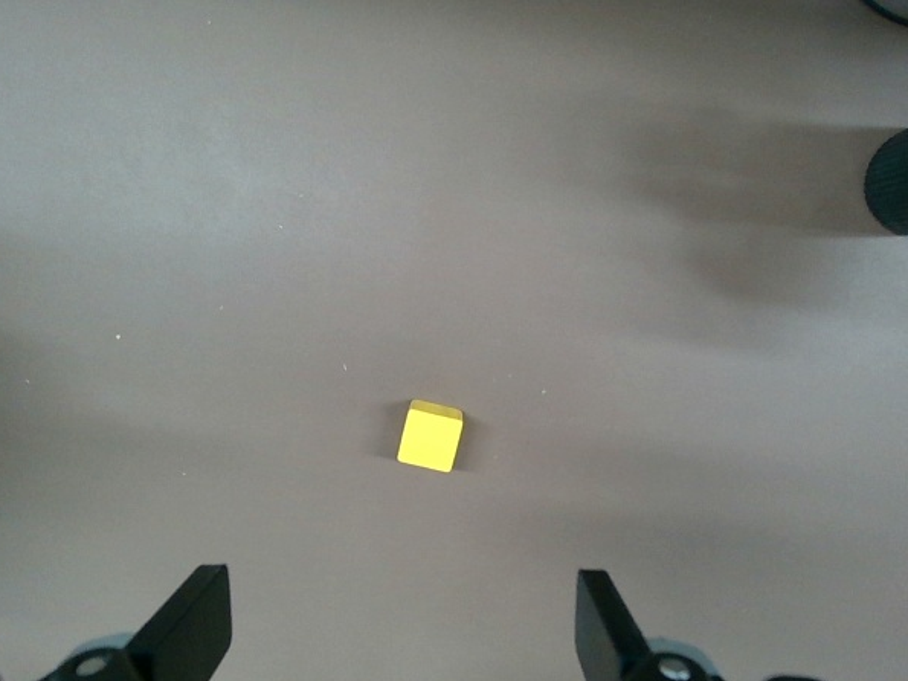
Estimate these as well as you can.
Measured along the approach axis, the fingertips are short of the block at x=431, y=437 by 36.5 cm.
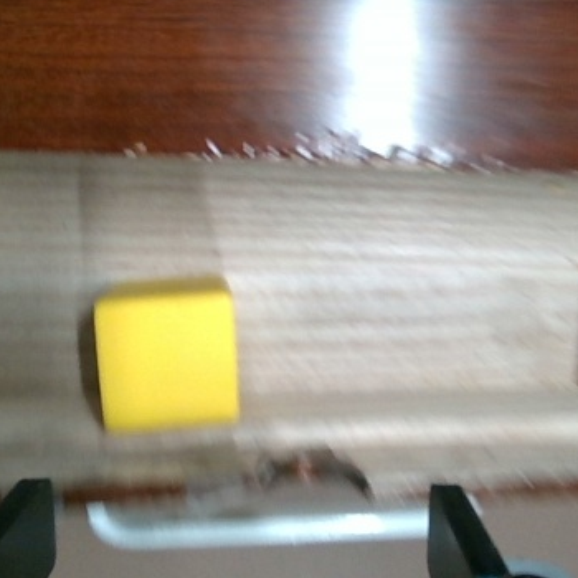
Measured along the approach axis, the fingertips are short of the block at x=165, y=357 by 7.5 cm.
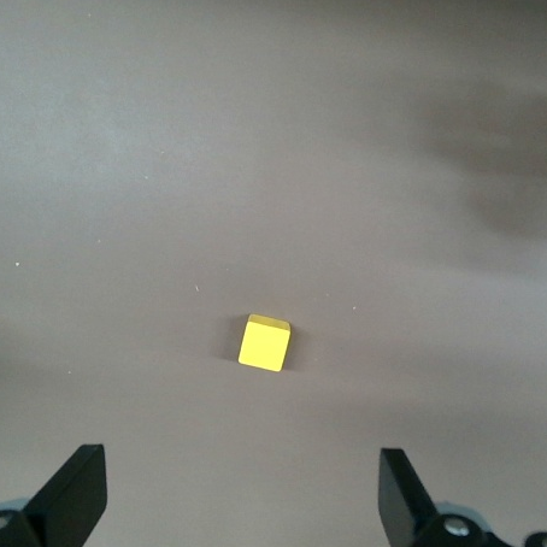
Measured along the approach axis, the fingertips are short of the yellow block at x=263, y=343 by 36.4 cm.
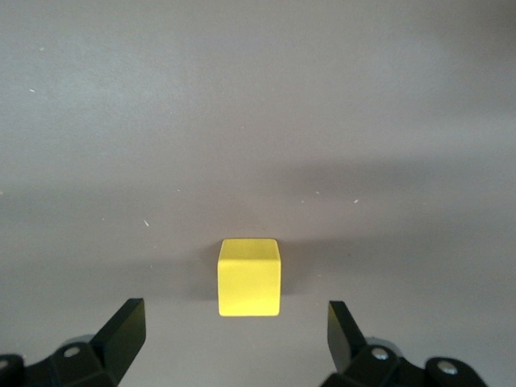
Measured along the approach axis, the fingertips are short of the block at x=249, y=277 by 8.4 cm.
